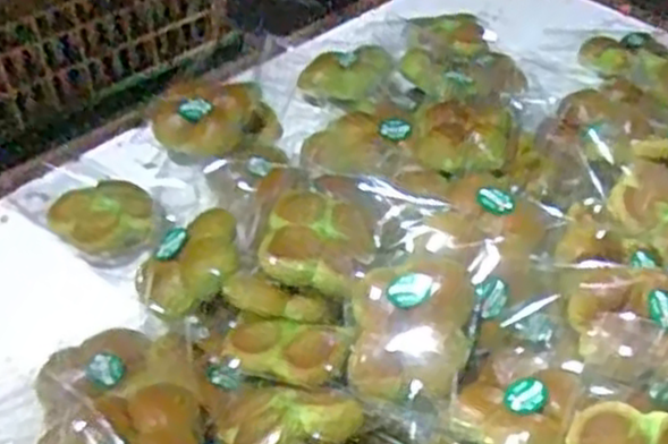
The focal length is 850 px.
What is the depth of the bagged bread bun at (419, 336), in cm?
70.4
